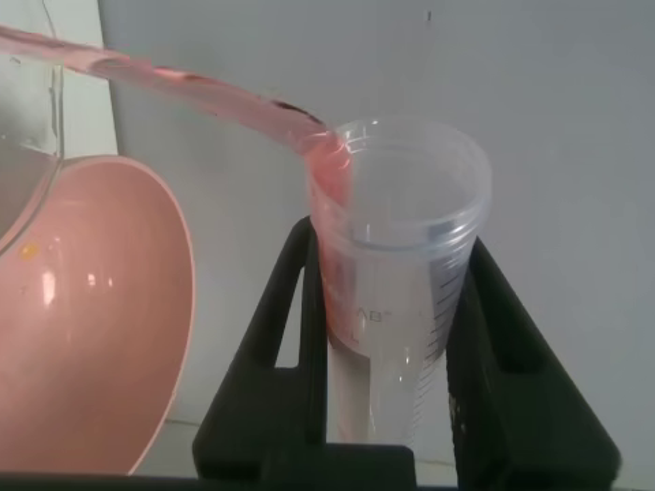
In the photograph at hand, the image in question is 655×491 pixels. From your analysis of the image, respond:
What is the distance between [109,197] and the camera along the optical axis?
21.0 cm

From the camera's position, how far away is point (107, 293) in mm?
234

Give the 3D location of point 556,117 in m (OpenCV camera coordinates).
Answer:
(0.128, -0.071, 0.243)

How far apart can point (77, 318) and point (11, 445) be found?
0.061m

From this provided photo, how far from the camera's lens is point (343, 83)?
25.5cm

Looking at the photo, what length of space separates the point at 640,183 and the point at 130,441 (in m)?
0.306

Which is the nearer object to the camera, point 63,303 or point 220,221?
point 63,303

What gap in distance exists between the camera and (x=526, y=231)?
0.269m

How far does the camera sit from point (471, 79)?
243mm

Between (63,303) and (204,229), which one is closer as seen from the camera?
(63,303)

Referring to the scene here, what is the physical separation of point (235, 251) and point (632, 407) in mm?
303

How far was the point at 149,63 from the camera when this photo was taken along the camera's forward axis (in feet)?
0.872

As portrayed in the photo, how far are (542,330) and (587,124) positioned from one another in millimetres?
136

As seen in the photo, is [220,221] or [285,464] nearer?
[285,464]

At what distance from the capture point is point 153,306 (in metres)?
0.241

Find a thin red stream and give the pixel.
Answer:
(184, 89)

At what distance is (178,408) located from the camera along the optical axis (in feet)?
1.241

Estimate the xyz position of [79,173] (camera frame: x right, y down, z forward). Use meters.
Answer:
(-0.103, -0.030, 0.187)
